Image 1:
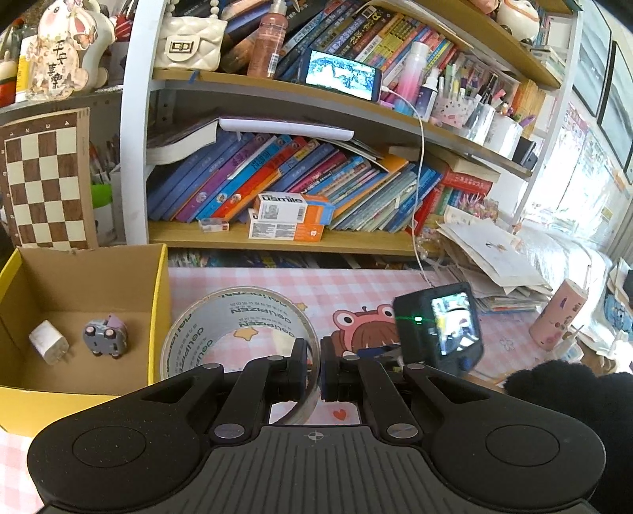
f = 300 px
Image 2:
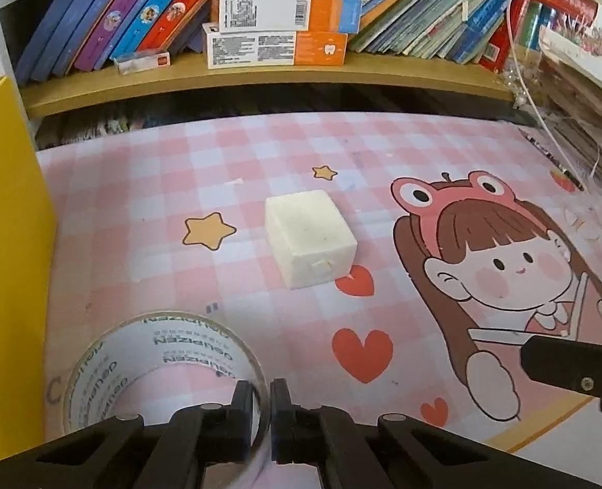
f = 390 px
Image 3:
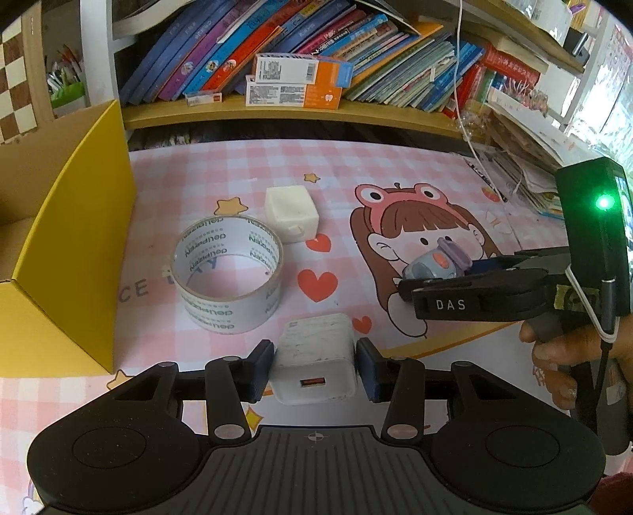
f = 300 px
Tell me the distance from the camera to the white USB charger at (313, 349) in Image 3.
13.1 cm.
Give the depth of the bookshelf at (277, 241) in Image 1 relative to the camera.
55.6 cm.
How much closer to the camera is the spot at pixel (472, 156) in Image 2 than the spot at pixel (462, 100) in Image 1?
10.0 cm.
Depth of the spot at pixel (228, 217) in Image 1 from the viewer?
54.1 cm.
